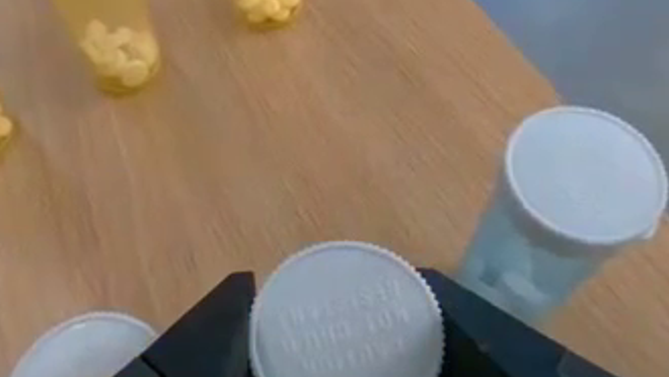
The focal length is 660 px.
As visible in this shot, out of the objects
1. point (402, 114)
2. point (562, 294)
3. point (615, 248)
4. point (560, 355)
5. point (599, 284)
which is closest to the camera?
point (560, 355)

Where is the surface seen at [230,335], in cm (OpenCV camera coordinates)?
(-1.3, 1.8, 7.9)

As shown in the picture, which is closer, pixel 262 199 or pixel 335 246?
pixel 335 246

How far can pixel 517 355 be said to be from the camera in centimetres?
7.6

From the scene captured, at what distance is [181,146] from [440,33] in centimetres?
8.7

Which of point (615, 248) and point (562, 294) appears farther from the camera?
point (562, 294)

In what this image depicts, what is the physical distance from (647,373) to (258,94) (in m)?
0.125

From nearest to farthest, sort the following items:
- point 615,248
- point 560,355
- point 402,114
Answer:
point 560,355 → point 615,248 → point 402,114

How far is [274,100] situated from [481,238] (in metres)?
0.082

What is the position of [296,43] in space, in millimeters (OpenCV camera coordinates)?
(-12, -45, 205)

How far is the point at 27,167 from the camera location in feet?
0.588

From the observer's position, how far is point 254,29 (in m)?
0.207

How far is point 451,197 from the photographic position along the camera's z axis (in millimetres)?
179

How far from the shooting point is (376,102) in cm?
19.5

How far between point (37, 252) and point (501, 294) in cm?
11.6

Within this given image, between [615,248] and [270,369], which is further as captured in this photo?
[615,248]

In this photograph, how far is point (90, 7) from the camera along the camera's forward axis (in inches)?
6.39

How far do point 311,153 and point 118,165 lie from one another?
5.5 centimetres

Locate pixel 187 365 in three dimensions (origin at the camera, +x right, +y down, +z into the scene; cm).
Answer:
(-1.6, 1.9, 7.1)

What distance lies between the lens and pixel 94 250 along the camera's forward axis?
0.551 ft

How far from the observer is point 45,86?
19.5cm

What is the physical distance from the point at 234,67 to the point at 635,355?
0.133 meters

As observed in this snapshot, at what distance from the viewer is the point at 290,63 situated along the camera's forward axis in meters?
0.201
